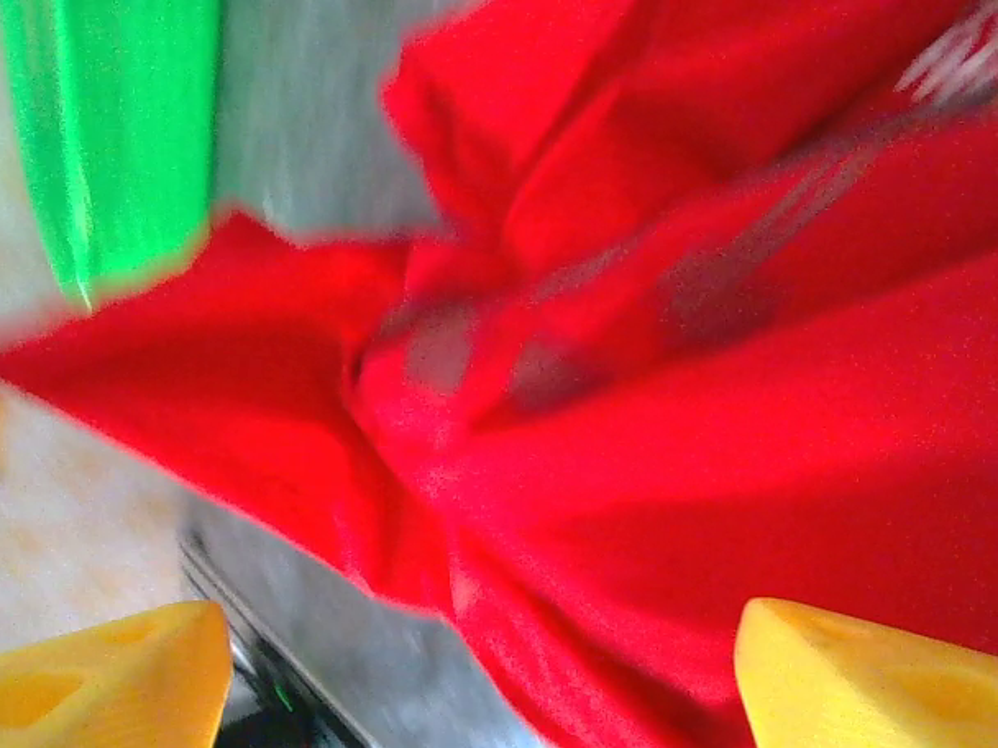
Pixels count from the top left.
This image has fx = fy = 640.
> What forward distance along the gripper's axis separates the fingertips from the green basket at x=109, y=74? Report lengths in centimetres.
approx. 35.4 cm
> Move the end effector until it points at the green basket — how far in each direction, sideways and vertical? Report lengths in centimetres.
22.2 cm left, 7.5 cm up
